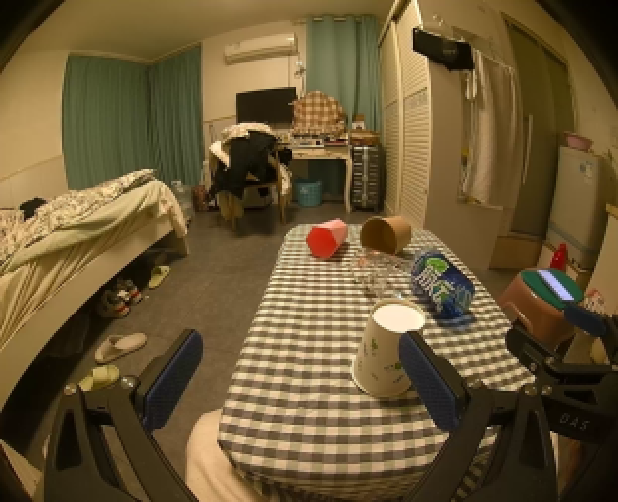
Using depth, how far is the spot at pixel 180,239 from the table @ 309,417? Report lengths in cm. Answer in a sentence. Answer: They're about 170.7 cm apart.
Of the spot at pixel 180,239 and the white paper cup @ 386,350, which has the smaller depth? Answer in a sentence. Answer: It's the white paper cup @ 386,350.
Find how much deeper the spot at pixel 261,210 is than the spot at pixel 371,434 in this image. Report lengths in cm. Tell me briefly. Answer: Around 244.2 cm, I think.
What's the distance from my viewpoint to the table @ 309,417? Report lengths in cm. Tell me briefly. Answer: Depth: 18.8 cm.
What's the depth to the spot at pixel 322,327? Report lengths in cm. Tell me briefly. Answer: Looks like 30.1 cm.
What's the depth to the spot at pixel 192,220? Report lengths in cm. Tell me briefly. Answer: Close to 248.3 cm.
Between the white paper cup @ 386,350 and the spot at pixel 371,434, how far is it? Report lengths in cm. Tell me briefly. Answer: About 8.0 cm, straight-line.
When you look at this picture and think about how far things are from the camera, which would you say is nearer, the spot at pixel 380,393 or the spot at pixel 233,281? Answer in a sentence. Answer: The spot at pixel 380,393 is closer.
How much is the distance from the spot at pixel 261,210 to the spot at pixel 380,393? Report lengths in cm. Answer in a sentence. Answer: That's roughly 256.9 cm.
